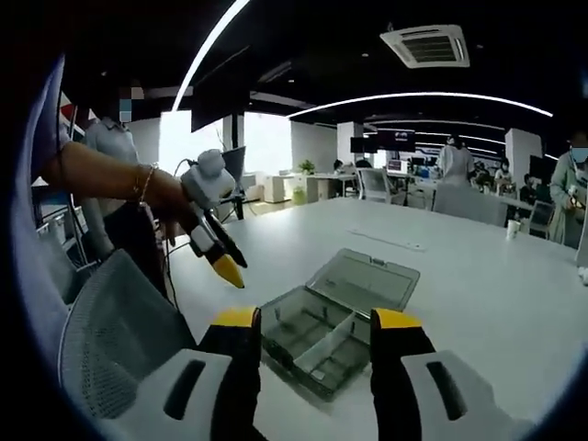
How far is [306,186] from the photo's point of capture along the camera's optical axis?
161.29 inches

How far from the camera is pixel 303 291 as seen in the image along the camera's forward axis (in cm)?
30.7

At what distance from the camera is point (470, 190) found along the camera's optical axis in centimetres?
82.3

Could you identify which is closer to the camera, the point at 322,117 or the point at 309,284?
the point at 309,284

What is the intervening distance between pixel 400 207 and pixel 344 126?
5304 millimetres

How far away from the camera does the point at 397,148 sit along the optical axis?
8.304 ft

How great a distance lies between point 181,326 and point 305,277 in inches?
10.94

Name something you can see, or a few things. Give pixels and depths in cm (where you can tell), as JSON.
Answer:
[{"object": "lid", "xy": [366, 280], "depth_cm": 30.7}, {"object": "box", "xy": [308, 342], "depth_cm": 24.1}, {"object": "clear divider plate", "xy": [336, 331]}, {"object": "paper cup", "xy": [513, 228]}]

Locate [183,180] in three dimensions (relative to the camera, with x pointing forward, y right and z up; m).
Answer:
(0.238, -0.186, 0.065)

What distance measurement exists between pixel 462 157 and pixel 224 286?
248.6 cm

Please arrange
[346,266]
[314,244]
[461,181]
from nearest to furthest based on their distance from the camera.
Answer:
[346,266], [314,244], [461,181]

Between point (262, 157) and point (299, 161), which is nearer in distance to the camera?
point (262, 157)

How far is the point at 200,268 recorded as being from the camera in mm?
436

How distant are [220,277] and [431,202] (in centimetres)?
261.5

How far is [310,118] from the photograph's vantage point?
202.42 inches

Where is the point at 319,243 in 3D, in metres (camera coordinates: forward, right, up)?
(0.596, 0.033, -0.061)

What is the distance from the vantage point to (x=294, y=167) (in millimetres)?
5290

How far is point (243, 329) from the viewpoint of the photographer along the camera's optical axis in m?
0.079
